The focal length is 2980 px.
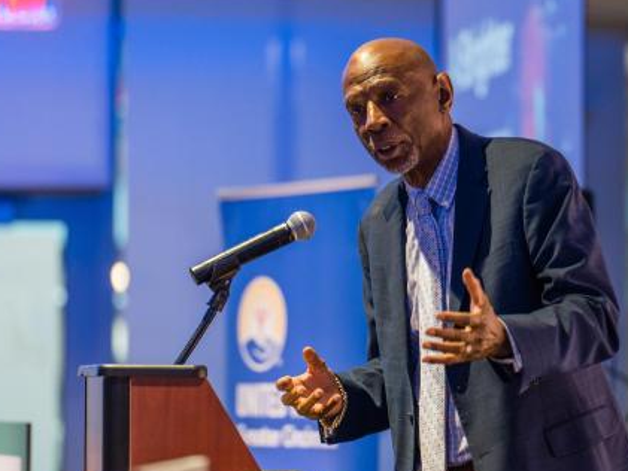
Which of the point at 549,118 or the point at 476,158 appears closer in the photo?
the point at 476,158

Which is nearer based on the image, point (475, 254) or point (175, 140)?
point (475, 254)

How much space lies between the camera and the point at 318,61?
54.3ft

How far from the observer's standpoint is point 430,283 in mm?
5227

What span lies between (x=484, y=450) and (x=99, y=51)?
1162 cm

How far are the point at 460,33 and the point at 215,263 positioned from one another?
8073mm

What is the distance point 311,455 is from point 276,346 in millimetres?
572

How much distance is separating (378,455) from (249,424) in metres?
0.97

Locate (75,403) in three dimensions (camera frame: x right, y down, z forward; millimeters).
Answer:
(-1290, 907, 16130)

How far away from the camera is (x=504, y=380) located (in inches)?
187

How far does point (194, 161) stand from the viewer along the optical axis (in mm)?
16296

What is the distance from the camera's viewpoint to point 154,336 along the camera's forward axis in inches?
629

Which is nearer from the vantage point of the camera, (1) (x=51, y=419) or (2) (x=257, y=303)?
(2) (x=257, y=303)

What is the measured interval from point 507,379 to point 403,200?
2.85 ft

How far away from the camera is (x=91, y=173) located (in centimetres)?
1630

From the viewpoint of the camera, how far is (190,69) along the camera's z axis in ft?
54.0

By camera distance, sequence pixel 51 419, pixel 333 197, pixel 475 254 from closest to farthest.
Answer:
pixel 475 254 → pixel 333 197 → pixel 51 419

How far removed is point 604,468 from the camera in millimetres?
5027

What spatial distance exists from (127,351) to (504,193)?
11.1 m

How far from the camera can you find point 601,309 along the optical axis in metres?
4.89

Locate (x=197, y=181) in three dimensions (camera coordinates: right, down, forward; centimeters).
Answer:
(-63, -30, 1625)

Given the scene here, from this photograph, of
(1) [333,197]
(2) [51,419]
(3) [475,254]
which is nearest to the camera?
(3) [475,254]

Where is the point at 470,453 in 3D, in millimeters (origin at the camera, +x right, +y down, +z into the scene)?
(265, 370, 5044)
